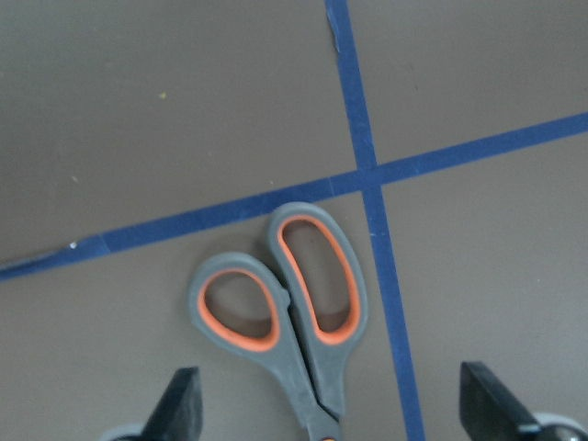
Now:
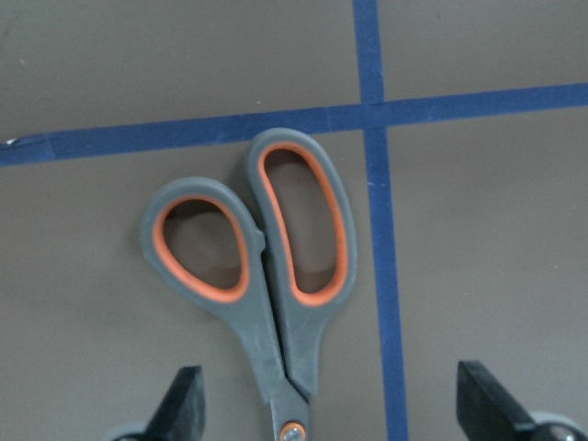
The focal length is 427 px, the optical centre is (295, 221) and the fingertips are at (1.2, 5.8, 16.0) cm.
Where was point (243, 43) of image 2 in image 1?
[253, 134]
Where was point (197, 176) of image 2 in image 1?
[227, 252]
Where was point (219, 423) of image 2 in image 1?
out of view
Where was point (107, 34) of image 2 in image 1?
[140, 144]
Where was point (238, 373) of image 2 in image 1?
[278, 405]
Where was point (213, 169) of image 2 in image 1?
[240, 243]
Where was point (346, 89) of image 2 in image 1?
[344, 160]
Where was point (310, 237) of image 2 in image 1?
[327, 287]
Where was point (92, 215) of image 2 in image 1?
[144, 294]
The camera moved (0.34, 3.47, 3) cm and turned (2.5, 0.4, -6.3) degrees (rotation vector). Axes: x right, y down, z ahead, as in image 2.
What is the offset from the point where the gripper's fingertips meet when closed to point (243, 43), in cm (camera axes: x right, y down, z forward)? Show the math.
In image 1: (253, 134)
Lens distortion: small
Without the rotation = (253, 134) rotated by (-2.5, -0.4, 6.3) degrees = (259, 149)
Disparity in y = 149 - 43 = 106 px
Pixels from centre = 149 - 221 = -72 px
Depth = (focal length · move down - pixels from centre · move ahead) / disparity = (427 · 3.47 - (-72) · 3) / 106 = (1481.69 - (-216)) / 106 = 1697.69 / 106 = 16.0 cm
Right of the camera = (x - centre x) · depth / focal length = (243 - 295) · 16.0 / 427 = -1.9 cm
Down from the camera = (y - centre y) · depth / focal length = (43 - 221) · 16.0 / 427 = -6.7 cm
Offset = (right, down, depth) - fingertips = (-1.9, -6.7, 16.0) - (1.2, 5.8, 16.0) = (-3.1, -12.5, 0.0) cm
If I closed now, would that point be between the fingertips? no
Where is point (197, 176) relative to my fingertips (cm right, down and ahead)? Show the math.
In image 1: (227, 252)
Lens distortion: small
Without the rotation = (227, 252) rotated by (-2.5, -0.4, 6.3) degrees = (220, 263)
Disparity in y = 263 - 176 = 87 px
Pixels from centre = 263 - 221 = 42 px
Depth = (focal length · move down - pixels from centre · move ahead) / disparity = (427 · 3.47 - 42 · 3) / 87 = (1481.69 - 126) / 87 = 1355.69 / 87 = 15.6 cm
Right of the camera = (x - centre x) · depth / focal length = (197 - 295) · 15.6 / 427 = -3.6 cm
Down from the camera = (y - centre y) · depth / focal length = (176 - 221) · 15.6 / 427 = -1.6 cm
Offset = (right, down, depth) - fingertips = (-3.6, -1.6, 15.6) - (1.2, 5.8, 16.0) = (-4.8, -7.4, -0.4) cm
If I closed now, would that point be between the fingertips? no
